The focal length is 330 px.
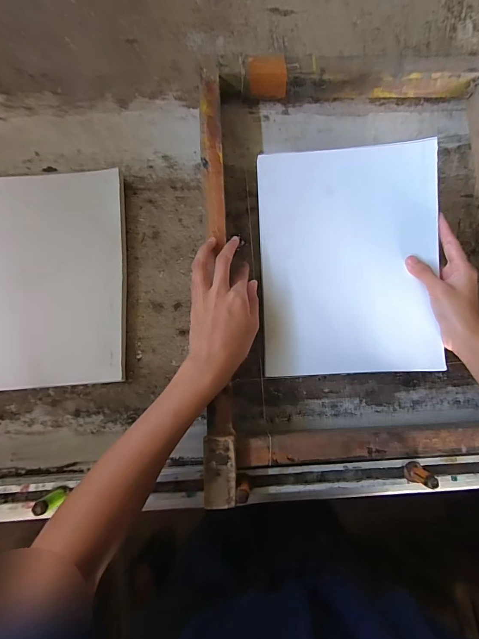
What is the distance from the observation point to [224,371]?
1.105 feet

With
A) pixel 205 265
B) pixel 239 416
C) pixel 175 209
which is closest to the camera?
pixel 205 265

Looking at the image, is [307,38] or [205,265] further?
[307,38]

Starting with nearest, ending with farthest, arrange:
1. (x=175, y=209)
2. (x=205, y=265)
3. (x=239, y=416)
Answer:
(x=205, y=265)
(x=239, y=416)
(x=175, y=209)

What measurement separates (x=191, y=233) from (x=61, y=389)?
253 millimetres

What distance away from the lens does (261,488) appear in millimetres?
364

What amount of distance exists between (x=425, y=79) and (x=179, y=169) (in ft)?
1.16

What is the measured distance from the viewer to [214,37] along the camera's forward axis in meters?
0.50

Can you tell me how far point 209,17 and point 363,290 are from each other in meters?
0.48

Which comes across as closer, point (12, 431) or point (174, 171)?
point (12, 431)

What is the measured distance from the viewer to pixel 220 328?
340 millimetres

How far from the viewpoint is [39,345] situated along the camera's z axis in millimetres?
421

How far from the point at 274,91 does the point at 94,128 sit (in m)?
0.26

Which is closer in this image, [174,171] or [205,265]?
[205,265]

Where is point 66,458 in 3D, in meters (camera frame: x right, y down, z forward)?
(-0.203, 0.166, 0.408)

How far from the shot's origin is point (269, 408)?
409mm

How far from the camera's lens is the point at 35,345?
42.1 cm

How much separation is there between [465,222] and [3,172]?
0.63 meters

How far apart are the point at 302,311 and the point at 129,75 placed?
0.42 metres

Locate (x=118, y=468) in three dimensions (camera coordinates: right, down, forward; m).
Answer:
(-0.102, 0.129, 0.293)

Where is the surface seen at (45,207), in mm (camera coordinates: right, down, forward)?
(-241, -141, 438)

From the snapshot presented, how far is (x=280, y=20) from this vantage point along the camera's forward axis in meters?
0.51

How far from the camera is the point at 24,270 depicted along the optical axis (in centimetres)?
42.8
